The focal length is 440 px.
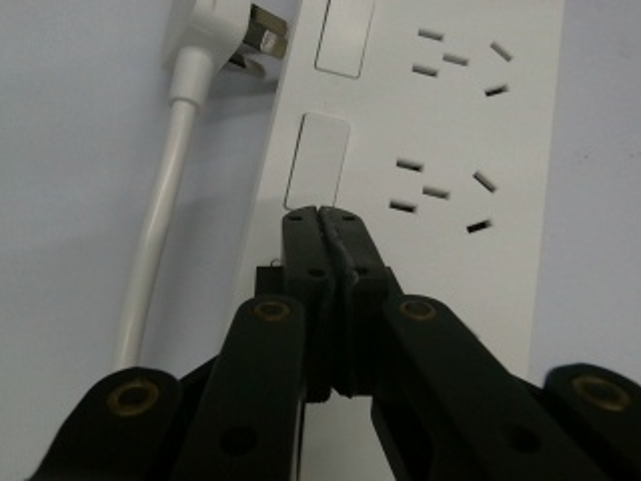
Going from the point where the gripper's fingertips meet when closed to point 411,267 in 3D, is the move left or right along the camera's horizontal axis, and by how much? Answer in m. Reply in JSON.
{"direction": "right", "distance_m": 0.024}

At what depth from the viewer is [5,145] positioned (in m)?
0.134

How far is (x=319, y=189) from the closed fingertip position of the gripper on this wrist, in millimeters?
24

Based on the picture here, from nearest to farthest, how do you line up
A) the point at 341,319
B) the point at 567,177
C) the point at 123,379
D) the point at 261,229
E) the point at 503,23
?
the point at 123,379
the point at 341,319
the point at 261,229
the point at 503,23
the point at 567,177

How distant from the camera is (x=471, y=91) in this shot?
0.452 ft

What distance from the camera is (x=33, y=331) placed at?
4.96 inches

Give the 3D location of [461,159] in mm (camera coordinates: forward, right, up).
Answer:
(133, 42, 24)

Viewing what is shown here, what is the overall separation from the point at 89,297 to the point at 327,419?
8.5cm

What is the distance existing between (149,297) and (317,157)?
0.201ft

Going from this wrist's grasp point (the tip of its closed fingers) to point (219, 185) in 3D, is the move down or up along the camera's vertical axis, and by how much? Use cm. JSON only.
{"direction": "up", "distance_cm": 2.5}

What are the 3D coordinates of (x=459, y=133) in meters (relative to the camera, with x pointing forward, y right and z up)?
(0.135, 0.042, 0.032)

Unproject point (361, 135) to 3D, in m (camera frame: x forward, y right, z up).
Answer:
(0.129, 0.012, 0.031)

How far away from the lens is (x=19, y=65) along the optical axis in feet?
0.455

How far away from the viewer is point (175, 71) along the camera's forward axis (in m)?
0.123

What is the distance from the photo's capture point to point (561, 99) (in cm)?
17.2

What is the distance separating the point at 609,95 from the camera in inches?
6.94

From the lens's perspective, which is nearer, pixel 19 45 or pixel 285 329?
pixel 285 329

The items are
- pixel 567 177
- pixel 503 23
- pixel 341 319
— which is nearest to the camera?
pixel 341 319

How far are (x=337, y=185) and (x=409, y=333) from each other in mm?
64

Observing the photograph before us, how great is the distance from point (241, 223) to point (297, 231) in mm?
55

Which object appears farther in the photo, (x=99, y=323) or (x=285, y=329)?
(x=99, y=323)

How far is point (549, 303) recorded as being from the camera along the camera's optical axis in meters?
0.157

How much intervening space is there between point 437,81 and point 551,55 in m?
0.041

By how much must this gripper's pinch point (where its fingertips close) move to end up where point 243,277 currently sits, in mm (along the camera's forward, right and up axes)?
(1, -22, -3)

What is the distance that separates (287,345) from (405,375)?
0.061 feet

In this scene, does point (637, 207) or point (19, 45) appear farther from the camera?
point (637, 207)

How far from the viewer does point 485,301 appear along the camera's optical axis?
12.7 cm
